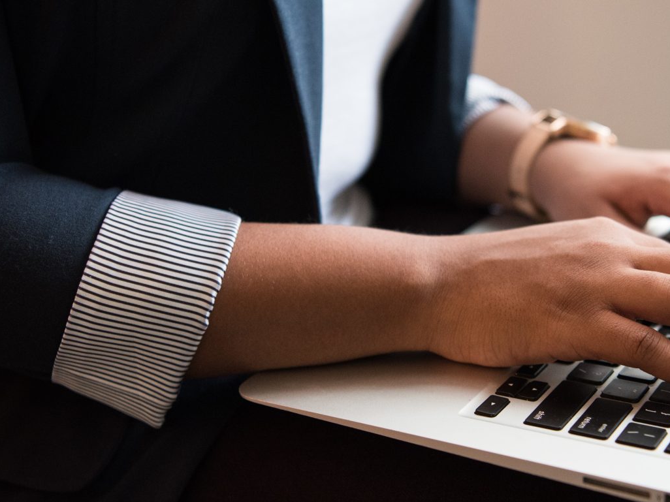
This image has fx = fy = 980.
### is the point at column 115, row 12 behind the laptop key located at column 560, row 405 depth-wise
yes

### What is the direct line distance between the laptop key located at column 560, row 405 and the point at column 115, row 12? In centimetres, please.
My estimate is 27.4cm.

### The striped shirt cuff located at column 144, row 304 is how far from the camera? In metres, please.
Looks like 0.421m.

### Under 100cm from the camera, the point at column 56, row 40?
yes

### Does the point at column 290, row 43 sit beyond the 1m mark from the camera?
no

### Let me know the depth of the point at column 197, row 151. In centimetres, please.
I'd estimate 50.7cm.

